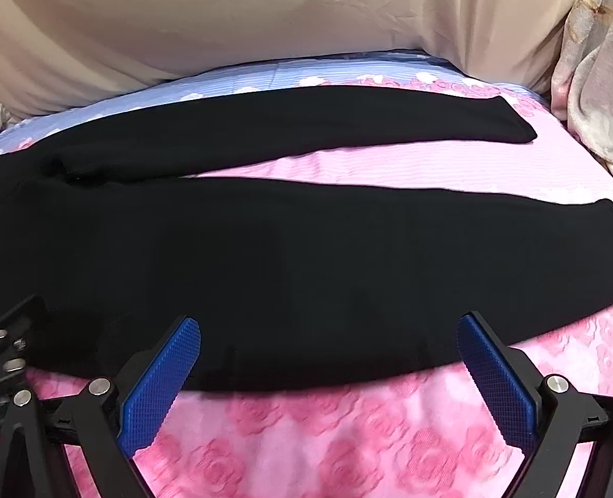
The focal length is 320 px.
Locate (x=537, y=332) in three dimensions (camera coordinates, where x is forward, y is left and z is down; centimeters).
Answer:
(16.6, -14.9, 5.8)

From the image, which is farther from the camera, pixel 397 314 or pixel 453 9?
pixel 453 9

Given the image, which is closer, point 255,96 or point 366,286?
point 366,286

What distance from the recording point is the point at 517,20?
0.351 meters

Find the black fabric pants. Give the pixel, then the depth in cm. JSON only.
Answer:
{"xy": [307, 263], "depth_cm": 21.2}

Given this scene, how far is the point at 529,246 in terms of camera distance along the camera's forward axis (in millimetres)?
213

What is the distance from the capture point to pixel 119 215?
24.6cm

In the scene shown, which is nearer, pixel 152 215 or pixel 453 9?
pixel 152 215

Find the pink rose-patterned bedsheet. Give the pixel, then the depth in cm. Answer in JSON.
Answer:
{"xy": [379, 460], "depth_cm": 13.3}

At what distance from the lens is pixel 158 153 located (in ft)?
0.982

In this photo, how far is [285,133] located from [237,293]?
195mm

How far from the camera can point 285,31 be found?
1.347ft

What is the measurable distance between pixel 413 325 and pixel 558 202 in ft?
0.767

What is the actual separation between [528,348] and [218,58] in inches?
22.02

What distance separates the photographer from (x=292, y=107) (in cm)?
36.3

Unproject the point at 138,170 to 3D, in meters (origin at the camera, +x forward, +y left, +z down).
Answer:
(0.279, 0.166, -0.074)

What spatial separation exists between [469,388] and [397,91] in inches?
14.98

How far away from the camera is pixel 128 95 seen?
489 millimetres

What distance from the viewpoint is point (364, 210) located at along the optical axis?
245 mm
